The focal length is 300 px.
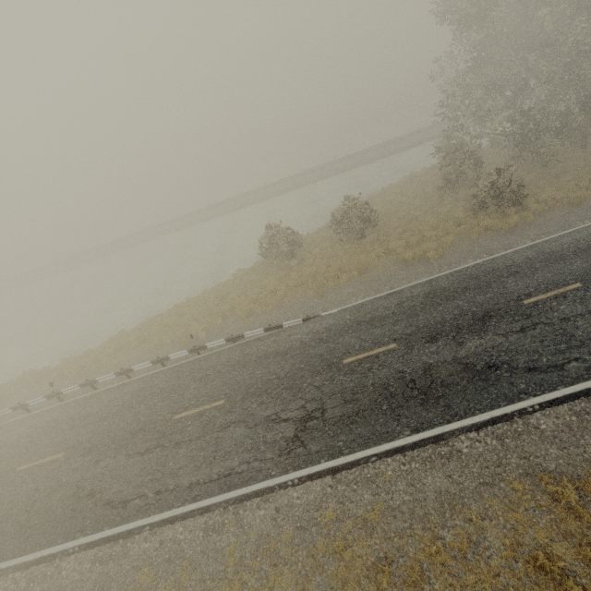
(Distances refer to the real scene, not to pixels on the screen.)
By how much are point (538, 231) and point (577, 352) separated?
870 centimetres

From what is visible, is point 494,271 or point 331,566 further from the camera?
point 494,271

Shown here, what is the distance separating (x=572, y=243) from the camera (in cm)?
1350

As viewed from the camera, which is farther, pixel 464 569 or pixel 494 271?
pixel 494 271

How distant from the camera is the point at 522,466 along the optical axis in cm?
765

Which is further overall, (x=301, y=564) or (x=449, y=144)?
(x=449, y=144)

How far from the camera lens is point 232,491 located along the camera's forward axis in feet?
30.5

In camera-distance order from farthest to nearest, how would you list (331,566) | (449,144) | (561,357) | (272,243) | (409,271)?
1. (449,144)
2. (272,243)
3. (409,271)
4. (561,357)
5. (331,566)

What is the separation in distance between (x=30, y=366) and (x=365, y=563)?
26221mm

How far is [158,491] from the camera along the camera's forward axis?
10.0m

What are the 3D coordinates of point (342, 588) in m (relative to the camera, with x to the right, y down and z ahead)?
(1.08, 6.81, 6.87)

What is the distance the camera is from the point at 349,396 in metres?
10.6

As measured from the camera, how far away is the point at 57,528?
1006cm

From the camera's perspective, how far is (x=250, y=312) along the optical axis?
1767cm

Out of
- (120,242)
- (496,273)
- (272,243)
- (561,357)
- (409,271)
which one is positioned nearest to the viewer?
(561,357)

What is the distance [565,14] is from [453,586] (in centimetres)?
2494

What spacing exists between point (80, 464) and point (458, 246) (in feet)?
67.9

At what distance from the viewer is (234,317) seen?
58.5 ft

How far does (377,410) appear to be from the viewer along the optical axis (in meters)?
9.89

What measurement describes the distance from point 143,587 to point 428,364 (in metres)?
10.8
